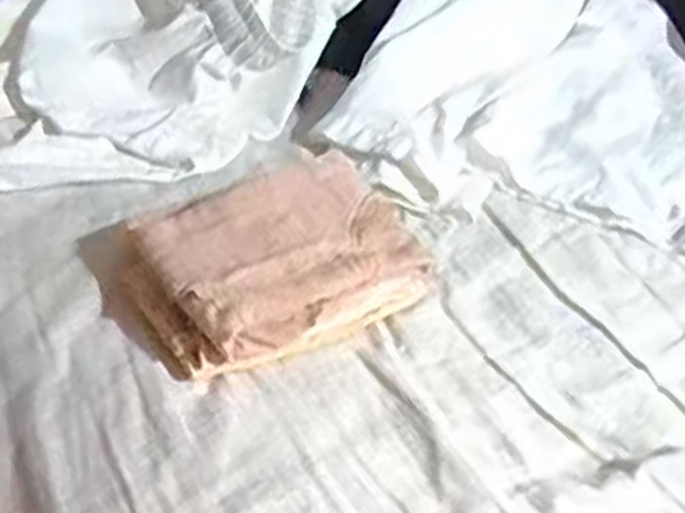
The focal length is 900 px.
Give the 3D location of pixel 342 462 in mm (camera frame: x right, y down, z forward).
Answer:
(0, 100, 440)

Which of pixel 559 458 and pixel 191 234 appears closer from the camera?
pixel 559 458

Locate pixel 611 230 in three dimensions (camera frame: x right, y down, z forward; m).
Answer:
(0.180, -0.018, 0.613)

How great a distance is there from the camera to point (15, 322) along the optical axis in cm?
50.7

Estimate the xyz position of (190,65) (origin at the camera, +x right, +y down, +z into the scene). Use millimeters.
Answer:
(-112, -141, 664)

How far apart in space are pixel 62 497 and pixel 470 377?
22.1 centimetres

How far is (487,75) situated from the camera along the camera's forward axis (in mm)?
722

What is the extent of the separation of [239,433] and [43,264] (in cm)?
18.0

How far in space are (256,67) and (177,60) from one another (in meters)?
0.060

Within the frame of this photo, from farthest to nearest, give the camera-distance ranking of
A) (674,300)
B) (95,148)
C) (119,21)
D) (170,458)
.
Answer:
(119,21) > (95,148) > (674,300) > (170,458)

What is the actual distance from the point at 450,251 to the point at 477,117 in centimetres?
14.7

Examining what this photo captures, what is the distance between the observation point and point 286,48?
67.2 centimetres

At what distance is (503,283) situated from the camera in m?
0.563

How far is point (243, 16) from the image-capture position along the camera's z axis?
0.662m

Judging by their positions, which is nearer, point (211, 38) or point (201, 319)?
point (201, 319)

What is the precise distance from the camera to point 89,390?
46.6cm

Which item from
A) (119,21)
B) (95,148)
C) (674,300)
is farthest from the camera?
(119,21)

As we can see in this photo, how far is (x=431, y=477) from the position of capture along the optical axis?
0.439 m

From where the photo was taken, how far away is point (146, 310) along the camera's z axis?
0.500 metres

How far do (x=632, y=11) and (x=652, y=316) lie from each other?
0.407m

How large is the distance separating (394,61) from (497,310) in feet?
0.799

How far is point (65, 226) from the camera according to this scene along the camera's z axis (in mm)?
565

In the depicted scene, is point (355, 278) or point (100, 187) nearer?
point (355, 278)
